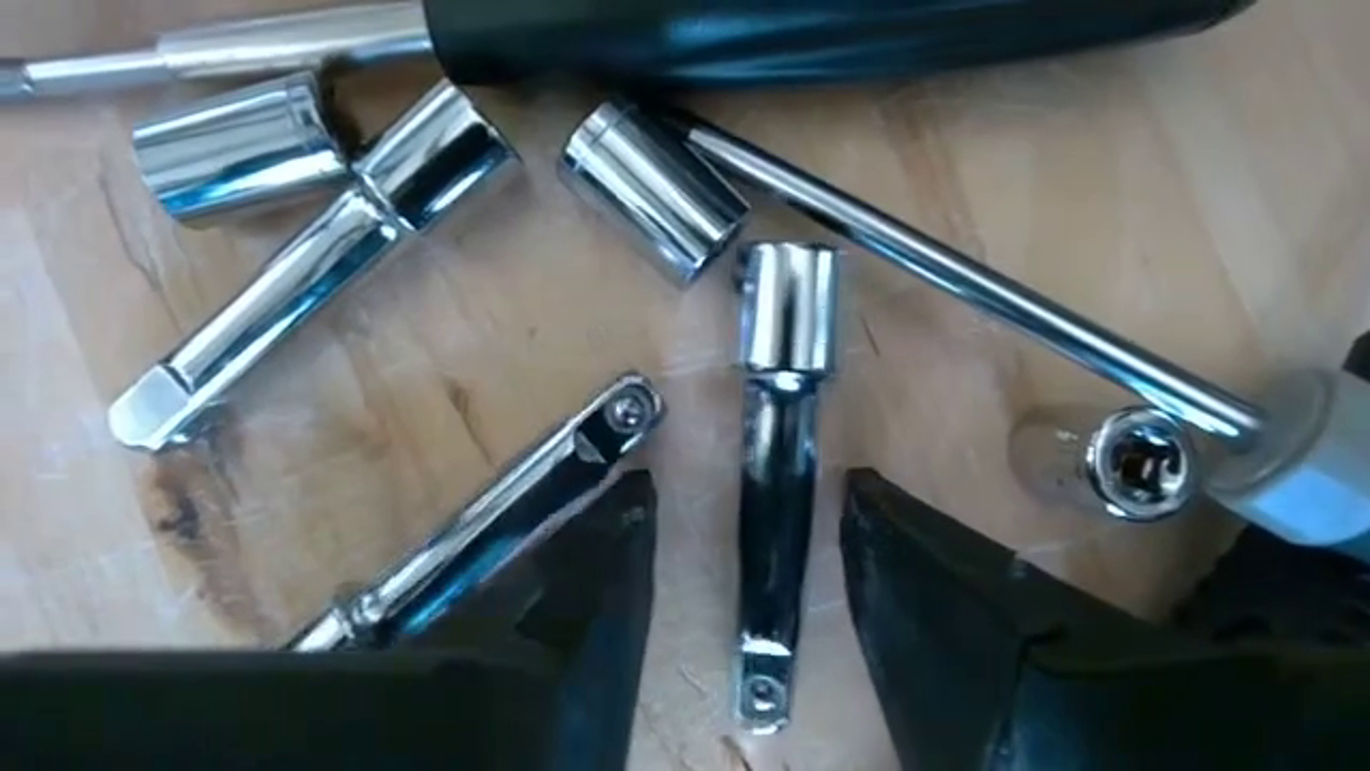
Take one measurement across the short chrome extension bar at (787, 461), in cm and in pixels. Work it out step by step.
Actual size ≈ 7.3 cm
Endpoints: (785, 725), (790, 243)
Apparent size = √((790 − 785)² + (725 − 243)²) = 482 px
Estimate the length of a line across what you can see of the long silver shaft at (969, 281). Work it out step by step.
Actual size ≈ 8.8 cm
Endpoints: (684, 131), (1256, 433)
Apparent size = √((1256 − 684)² + (433 − 131)²) = 647 px
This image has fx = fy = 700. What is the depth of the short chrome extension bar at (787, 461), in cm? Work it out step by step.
Depth = focal length × actual size ÷ apparent size = 700 × 7.3 ÷ 482 = 10.6 cm
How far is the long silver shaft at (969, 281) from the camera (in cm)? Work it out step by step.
Depth = focal length × actual size ÷ apparent size = 700 × 8.8 ÷ 647 = 9.5 cm
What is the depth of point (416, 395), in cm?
10.9
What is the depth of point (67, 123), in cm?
10.7
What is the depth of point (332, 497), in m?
0.108
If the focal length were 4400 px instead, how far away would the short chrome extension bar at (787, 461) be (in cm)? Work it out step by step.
Depth = focal length × actual size ÷ apparent size = 4400 × 7.3 ÷ 482 = 66.6 cm
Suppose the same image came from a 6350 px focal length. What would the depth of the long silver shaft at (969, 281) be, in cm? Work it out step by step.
Depth = focal length × actual size ÷ apparent size = 6350 × 8.8 ÷ 647 = 86.4 cm
